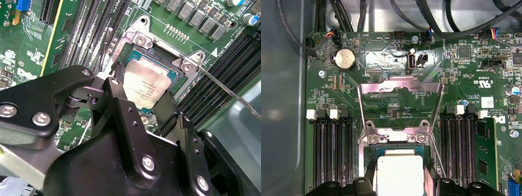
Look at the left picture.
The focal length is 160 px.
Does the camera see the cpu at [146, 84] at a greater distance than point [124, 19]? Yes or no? Yes.
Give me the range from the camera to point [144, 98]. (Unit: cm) 15.6 cm.
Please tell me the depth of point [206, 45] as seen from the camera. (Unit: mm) 135 mm.
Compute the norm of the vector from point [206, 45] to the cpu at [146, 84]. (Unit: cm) 5.9 cm.
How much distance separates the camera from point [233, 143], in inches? 5.8 in.
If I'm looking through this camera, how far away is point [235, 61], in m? 0.138 m.
